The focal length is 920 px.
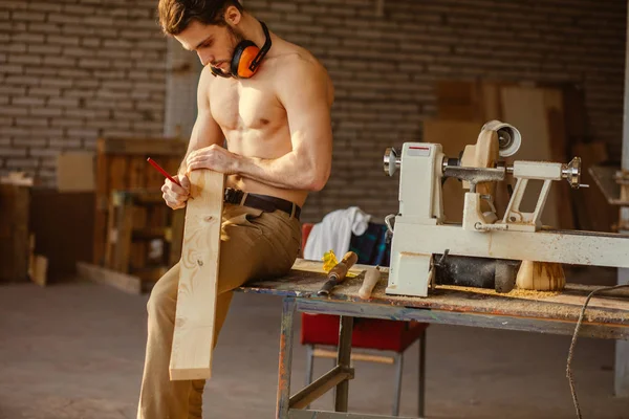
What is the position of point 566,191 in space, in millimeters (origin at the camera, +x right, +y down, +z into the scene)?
(2745, -200, 9984)

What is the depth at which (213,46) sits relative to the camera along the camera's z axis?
3188mm

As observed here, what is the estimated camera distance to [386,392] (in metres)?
5.05

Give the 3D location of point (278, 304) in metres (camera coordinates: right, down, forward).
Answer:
(-0.30, 0.80, 7.72)

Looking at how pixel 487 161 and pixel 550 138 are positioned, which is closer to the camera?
pixel 487 161

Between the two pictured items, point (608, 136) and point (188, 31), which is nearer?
point (188, 31)

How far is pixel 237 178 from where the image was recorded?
332cm

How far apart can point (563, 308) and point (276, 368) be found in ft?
9.86

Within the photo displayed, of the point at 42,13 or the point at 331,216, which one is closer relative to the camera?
the point at 331,216

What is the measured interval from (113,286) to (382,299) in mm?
5712

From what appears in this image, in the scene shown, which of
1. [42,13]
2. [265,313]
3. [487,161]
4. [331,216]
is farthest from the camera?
[42,13]

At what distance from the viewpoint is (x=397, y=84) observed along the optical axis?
1009cm

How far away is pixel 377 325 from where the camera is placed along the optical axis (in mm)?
4270

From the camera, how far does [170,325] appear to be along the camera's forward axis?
2812mm

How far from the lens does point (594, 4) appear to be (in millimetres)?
10453

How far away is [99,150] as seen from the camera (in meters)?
8.50

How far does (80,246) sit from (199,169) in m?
6.48

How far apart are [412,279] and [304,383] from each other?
2418 mm

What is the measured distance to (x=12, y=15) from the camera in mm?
9219

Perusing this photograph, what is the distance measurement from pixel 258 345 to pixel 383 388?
4.05ft

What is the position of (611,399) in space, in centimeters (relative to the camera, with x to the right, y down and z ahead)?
(163, 105, 504)

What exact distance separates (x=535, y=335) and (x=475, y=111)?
3998mm

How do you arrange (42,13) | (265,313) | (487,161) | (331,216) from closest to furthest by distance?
1. (487,161)
2. (331,216)
3. (265,313)
4. (42,13)
